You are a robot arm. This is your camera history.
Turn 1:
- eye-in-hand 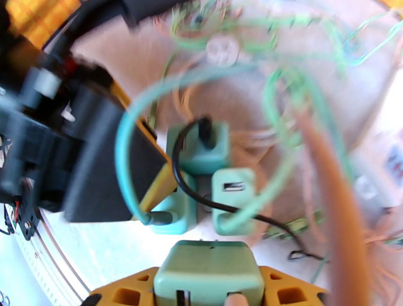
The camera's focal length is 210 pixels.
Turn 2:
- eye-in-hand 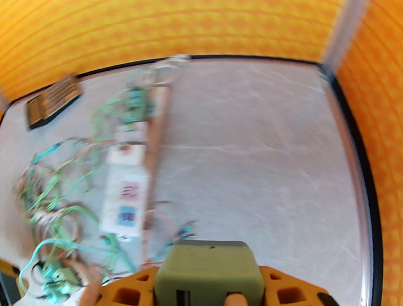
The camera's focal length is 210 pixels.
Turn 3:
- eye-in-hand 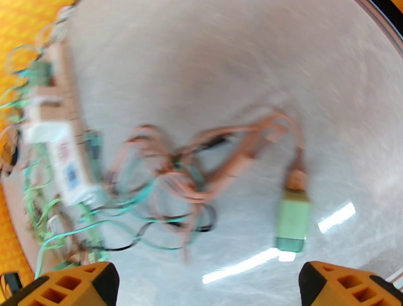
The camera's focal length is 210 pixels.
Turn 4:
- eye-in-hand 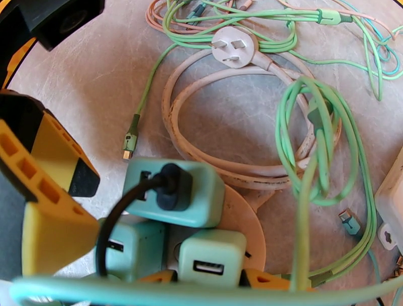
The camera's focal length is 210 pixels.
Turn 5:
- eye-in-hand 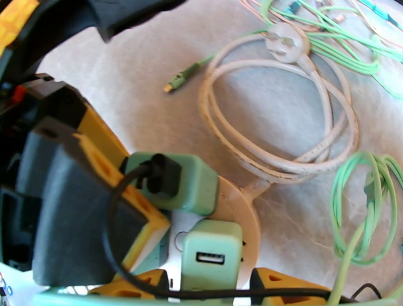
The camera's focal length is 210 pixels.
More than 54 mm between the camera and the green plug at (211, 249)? yes
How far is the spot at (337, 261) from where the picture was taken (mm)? 124 mm
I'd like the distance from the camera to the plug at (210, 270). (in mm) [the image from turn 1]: 66 mm
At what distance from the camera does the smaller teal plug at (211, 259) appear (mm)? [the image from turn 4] 76 mm
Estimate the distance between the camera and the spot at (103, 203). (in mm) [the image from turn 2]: 333 mm
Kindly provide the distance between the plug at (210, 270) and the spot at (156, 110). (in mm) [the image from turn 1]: 193 mm
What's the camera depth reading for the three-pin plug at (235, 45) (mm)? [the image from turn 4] 147 mm
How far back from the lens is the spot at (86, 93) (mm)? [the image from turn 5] 230 mm
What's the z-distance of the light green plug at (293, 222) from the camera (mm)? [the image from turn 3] 151 mm
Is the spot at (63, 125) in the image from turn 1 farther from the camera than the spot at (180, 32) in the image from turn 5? no
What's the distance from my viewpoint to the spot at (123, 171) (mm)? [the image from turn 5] 129 mm
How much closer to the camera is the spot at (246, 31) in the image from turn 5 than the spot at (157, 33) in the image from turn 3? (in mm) 50 mm
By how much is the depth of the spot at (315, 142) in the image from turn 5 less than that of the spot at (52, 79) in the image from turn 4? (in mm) 90 mm
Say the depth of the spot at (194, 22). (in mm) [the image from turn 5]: 205 mm
